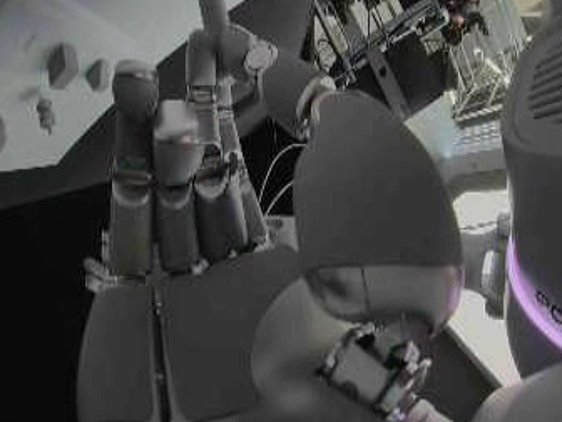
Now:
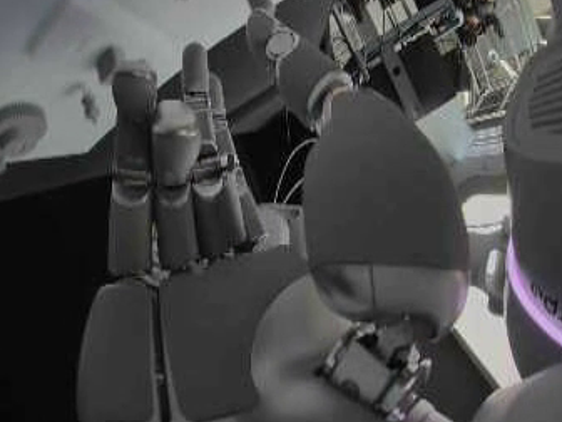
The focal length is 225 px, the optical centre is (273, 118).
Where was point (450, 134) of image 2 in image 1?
[438, 133]
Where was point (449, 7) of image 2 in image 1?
[434, 6]
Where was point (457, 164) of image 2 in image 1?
[445, 163]
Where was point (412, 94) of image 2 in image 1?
[398, 94]
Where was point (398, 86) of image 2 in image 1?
[385, 86]
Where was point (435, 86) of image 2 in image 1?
[422, 85]
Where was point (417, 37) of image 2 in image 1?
[402, 37]
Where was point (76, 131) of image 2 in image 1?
[35, 142]
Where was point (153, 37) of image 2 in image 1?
[109, 33]
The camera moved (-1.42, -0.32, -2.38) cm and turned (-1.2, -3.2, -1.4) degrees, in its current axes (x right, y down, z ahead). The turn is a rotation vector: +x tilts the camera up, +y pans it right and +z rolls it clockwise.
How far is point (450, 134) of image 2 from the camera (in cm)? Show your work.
In image 1: (438, 133)
Lens distortion: too large to triangulate
Estimated depth ≈ 278.7 cm
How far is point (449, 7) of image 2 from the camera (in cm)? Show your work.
In image 1: (434, 6)
Lens distortion: too large to triangulate
Estimated depth ≈ 95.6 cm
